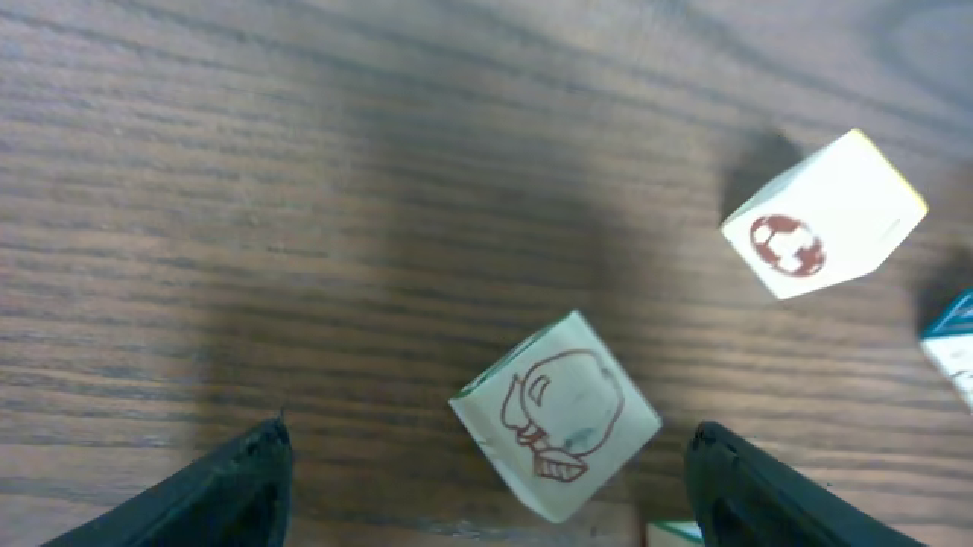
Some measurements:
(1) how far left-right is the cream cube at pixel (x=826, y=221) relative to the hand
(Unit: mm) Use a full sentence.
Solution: Compared with the fingertips, the cream cube at pixel (x=826, y=221) sits off to the side by 88 millimetres to the right.
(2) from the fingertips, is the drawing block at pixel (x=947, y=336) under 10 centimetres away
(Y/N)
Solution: N
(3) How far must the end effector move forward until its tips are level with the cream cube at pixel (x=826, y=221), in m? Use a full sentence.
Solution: The forward offset of the cream cube at pixel (x=826, y=221) from the gripper's fingertips along the approach axis is 0.05 metres.
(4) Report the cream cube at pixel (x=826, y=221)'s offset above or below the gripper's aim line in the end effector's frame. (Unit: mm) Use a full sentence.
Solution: In the end effector's frame, the vertical correction needed to align with the cream cube at pixel (x=826, y=221) is 29 millimetres up.
